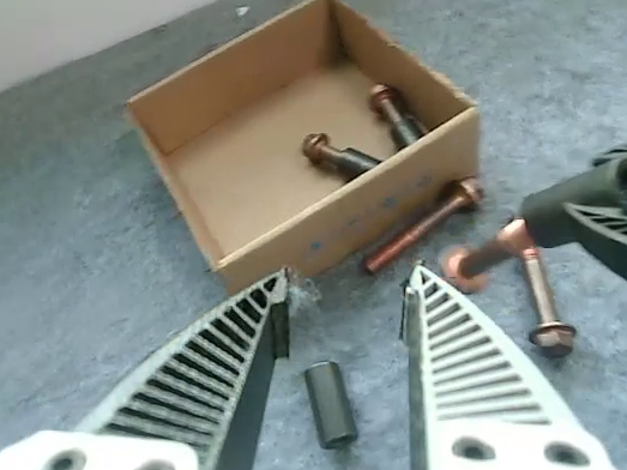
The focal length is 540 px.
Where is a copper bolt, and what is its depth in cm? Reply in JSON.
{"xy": [464, 197], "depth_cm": 28.4}
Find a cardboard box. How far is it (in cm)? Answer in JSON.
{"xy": [224, 122], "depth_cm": 36.6}
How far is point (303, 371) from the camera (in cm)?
26.4
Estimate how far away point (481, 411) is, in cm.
8.1
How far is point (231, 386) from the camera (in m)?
0.094
